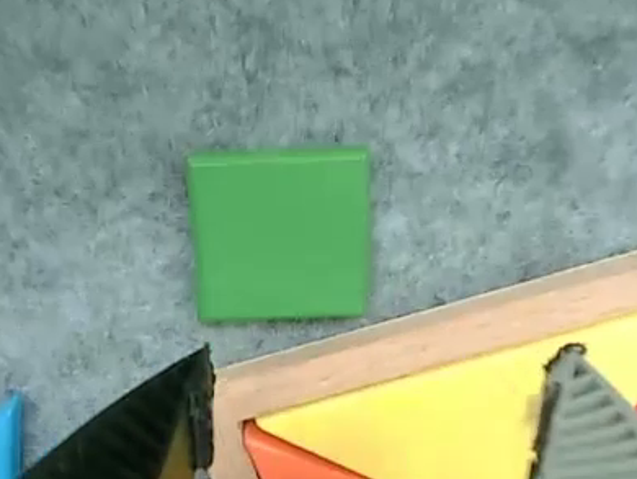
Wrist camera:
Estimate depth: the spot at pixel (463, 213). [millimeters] Roughly 156mm.
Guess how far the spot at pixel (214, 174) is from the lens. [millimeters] Maybe 142mm.
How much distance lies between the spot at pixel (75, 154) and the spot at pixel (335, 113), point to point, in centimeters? That's roughly 5.3cm.
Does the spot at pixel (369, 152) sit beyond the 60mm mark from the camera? Yes
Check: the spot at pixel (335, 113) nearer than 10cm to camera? No
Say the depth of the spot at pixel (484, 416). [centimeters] Somewhere near 15.8cm.
